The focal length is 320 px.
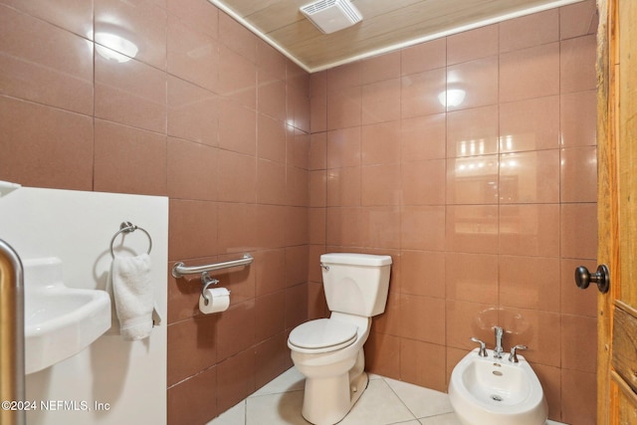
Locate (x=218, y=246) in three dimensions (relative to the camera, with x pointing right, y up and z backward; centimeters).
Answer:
(-54, -18, -170)

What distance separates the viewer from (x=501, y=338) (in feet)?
5.67

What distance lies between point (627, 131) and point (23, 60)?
167 centimetres

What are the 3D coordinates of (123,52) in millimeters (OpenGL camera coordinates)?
(-794, 654, -1286)

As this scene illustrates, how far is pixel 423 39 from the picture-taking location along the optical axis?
203 cm

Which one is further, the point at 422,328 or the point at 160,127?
the point at 422,328

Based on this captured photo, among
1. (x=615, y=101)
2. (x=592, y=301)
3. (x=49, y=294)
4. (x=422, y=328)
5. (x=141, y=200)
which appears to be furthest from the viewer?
(x=422, y=328)

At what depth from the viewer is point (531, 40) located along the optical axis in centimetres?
175

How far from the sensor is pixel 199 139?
5.28 ft

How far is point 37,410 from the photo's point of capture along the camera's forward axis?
40.3 inches

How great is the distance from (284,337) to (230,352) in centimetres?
51

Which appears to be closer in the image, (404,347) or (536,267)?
(536,267)

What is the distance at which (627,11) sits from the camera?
652mm

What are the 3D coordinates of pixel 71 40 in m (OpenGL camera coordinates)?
(-0.89, 0.62, -1.14)

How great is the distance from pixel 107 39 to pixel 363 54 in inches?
61.9

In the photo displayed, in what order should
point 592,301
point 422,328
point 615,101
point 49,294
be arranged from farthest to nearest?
1. point 422,328
2. point 592,301
3. point 49,294
4. point 615,101

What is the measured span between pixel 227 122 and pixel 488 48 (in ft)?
5.18

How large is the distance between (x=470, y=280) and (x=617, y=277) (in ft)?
4.04

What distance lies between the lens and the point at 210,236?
166 cm

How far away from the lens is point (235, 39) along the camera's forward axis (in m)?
1.81

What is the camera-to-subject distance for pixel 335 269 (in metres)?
2.06

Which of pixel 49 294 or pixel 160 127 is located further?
pixel 160 127

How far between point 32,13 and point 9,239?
0.75m
